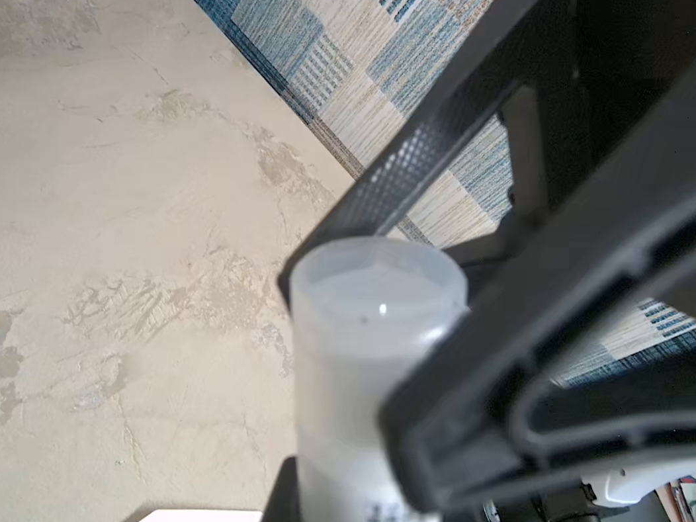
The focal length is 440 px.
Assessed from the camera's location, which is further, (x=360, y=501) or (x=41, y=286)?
(x=41, y=286)

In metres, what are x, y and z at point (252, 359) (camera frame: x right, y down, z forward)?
(-0.089, 0.085, 0.432)

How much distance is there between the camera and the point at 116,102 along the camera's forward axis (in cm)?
47.4

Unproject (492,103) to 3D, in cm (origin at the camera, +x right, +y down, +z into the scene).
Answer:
(2.9, -3.0, 8.7)

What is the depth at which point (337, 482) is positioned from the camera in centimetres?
6.6

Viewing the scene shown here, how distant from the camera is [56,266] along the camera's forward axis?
0.364 m

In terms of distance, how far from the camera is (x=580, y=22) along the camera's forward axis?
89 millimetres

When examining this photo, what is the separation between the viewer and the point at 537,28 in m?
0.087

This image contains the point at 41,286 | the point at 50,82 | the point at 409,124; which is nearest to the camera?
the point at 409,124

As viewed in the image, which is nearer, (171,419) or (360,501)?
(360,501)

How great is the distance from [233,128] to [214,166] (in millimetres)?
75

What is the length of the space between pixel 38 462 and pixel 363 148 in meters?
0.565

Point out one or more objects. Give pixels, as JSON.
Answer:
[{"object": "tube", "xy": [362, 380]}]

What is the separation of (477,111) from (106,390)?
35.1 centimetres

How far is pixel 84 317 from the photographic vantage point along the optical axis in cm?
36.0

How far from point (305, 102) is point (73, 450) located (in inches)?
22.24

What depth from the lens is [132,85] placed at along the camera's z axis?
1.639 ft

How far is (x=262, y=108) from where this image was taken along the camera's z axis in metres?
0.628
